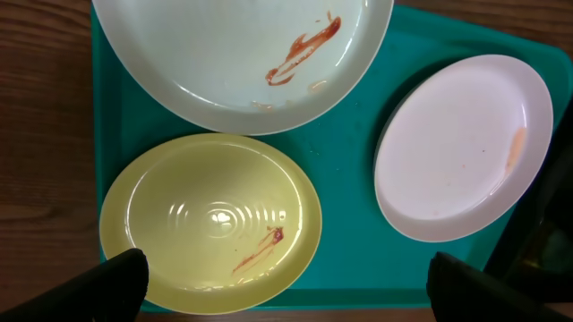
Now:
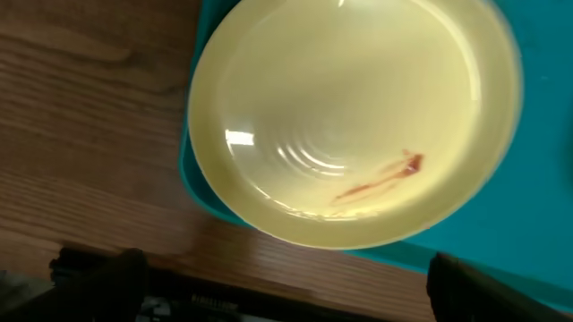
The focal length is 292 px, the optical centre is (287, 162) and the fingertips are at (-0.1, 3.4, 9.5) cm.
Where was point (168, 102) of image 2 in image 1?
[90, 235]
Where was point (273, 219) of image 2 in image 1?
[190, 299]
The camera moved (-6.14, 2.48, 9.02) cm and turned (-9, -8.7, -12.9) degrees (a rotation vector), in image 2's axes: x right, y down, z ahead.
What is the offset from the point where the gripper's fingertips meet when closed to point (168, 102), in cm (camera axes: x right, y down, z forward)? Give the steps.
Match in image 1: (90, 235)
Lens distortion: small
Corrected for the turn = (90, 235) rotated by (9, 8.7, 12.9) degrees = (146, 148)
Disparity in y = 148 - 102 = 46 px
Pixels from centre = 148 - 162 = -14 px
Depth = (focal length * move down - pixels from centre * move ahead) / disparity = (292 * 2.48 - (-14) * 9.02) / 46 = (724.16 - (-126.28)) / 46 = 850.44 / 46 = 18.5 cm
Right of the camera = (x - centre x) * depth / focal length = (168 - 287) * 18.5 / 292 = -7.5 cm
Down from the camera = (y - centre y) * depth / focal length = (102 - 162) * 18.5 / 292 = -3.8 cm
From the fingertips = (right, down, depth) - fingertips = (-7.5, -3.8, 18.5) - (-0.1, 3.4, 9.5) = (-7.4, -7.2, 9.0) cm
If I closed now, would that point be between the fingertips? no
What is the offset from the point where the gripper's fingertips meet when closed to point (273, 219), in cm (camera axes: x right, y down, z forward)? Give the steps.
Match in image 1: (190, 299)
Lens distortion: small
Corrected for the turn = (190, 299) rotated by (9, 8.7, 12.9) degrees = (220, 225)
Disparity in x = 220 - 273 = -53 px
Pixels from centre = 220 - 287 = -67 px
Depth = (focal length * move right - pixels from centre * move ahead) / disparity = (292 * (-6.14) - (-67) * 9.02) / (-53) = (-1792.88 - (-604.34)) / (-53) = -1188.54 / (-53) = 22.4 cm
Right of the camera = (x - centre x) * depth / focal length = (273 - 287) * 22.4 / 292 = -1.1 cm
Down from the camera = (y - centre y) * depth / focal length = (219 - 162) * 22.4 / 292 = 4.4 cm
From the fingertips = (right, down, depth) - fingertips = (-1.1, 4.4, 22.4) - (-0.1, 3.4, 9.5) = (-1.0, 1.0, 12.9) cm
If I closed now, would that point be between the fingertips? no
